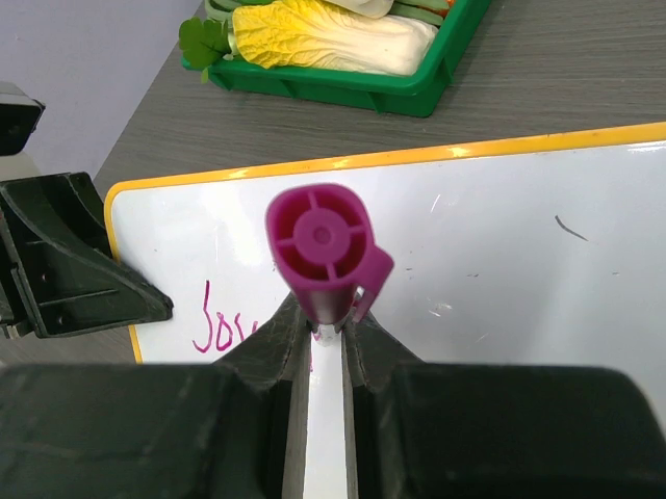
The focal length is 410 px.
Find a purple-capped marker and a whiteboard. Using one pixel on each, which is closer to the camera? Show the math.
Purple-capped marker: at (327, 255), depth ≈ 5.3 cm
Whiteboard: at (495, 281), depth ≈ 15.7 cm
Comparison: 5.3 < 15.7
Closer: purple-capped marker
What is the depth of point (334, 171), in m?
0.179
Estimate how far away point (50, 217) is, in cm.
25.0
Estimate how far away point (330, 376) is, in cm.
20.7
